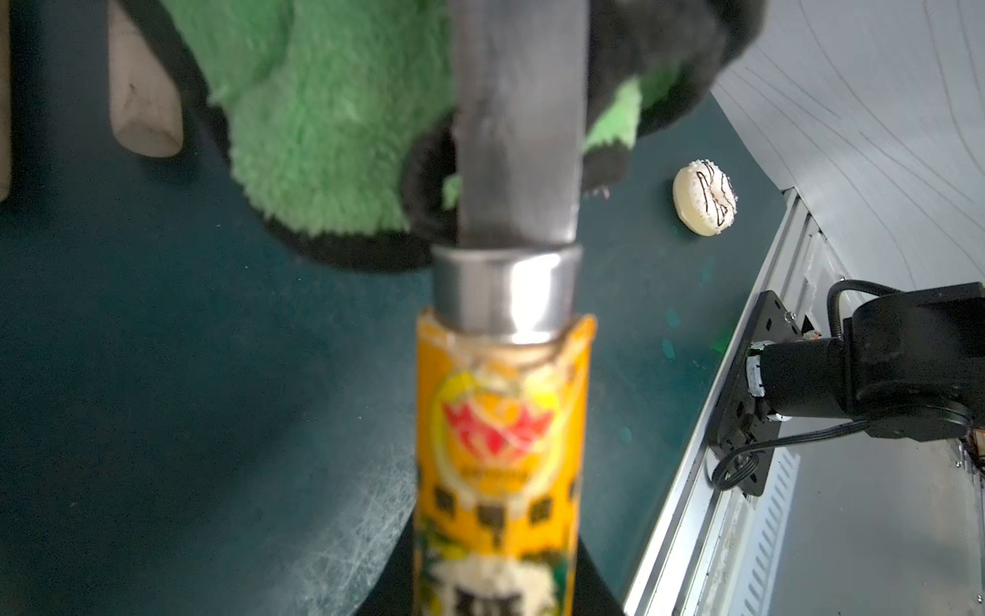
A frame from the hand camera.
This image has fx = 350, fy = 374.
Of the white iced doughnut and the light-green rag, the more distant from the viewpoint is the white iced doughnut.
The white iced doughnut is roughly 6.1 cm across.
